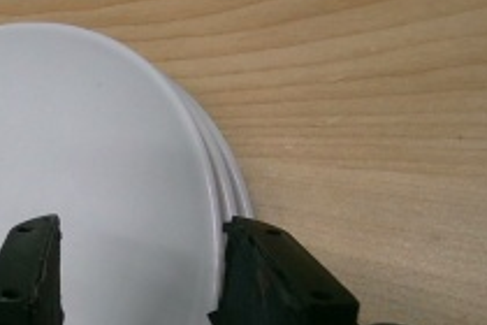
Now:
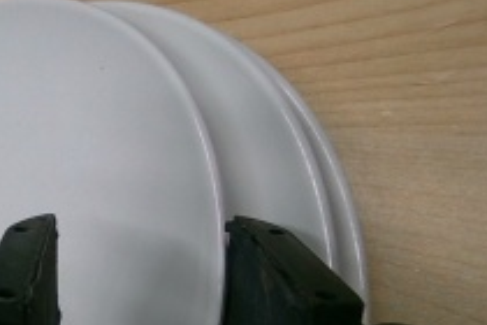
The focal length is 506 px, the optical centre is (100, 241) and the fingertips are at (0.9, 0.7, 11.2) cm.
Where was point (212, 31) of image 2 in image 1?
[154, 69]
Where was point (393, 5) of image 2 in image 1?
[297, 60]
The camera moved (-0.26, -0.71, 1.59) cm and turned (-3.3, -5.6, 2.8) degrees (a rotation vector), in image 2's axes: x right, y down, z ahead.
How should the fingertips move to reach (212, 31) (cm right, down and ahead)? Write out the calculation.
In image 1: (154, 69)
Lens distortion: too large to triangulate
Depth by eye ≈ 11.5 cm
Right of the camera = (x - centre x) * depth / focal length = (212 - 100) * 11.5 / 506 = 2.5 cm
Down from the camera = (y - centre y) * depth / focal length = (31 - 241) * 11.5 / 506 = -4.8 cm
Offset = (right, down, depth) - fingertips = (2.5, -4.8, 11.5) - (0.9, 0.7, 11.2) = (1.6, -5.5, 0.3) cm
Would the fingertips close on that exact spot? no
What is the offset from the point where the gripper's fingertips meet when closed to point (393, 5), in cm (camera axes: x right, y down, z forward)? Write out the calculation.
In image 1: (297, 60)
Lens distortion: small
Corrected for the turn = (297, 60) rotated by (3.3, 5.6, -2.8) degrees = (351, 6)
Shift in x = 351 - 393 = -42 px
Pixels from centre = 351 - 100 = 251 px
Depth = (focal length * move right - pixels from centre * move ahead) / shift = (506 * (-0.26) - 251 * 1.59) / (-42) = (-131.56 - 399.09) / (-42) = -530.65 / (-42) = 12.6 cm
Right of the camera = (x - centre x) * depth / focal length = (393 - 100) * 12.6 / 506 = 7.3 cm
Down from the camera = (y - centre y) * depth / focal length = (5 - 241) * 12.6 / 506 = -5.9 cm
Offset = (right, down, depth) - fingertips = (7.3, -5.9, 12.6) - (0.9, 0.7, 11.2) = (6.4, -6.6, 1.4) cm
Would the fingertips close on that exact spot? no
